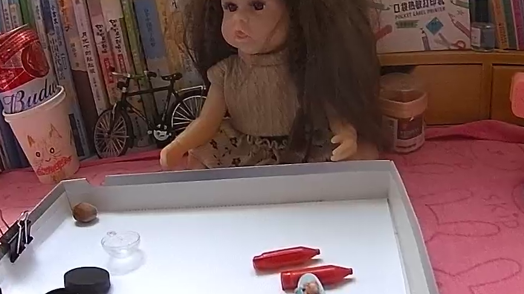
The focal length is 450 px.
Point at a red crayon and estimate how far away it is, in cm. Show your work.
Pixel: (291, 256)
Edges: (252, 264), (319, 251)
Span in pixels = √((319 - 252)² + (264 - 251)²) = 68 px
True span ≈ 4.7 cm
Depth = focal length · true span / span in pixels = 450 · 4.7 / 68 = 31.1 cm
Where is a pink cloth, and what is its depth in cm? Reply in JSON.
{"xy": [519, 267], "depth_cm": 27.3}
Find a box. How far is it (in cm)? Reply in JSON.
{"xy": [419, 3], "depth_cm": 43.2}
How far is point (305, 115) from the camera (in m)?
0.40
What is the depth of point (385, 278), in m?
0.28
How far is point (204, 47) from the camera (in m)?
0.43
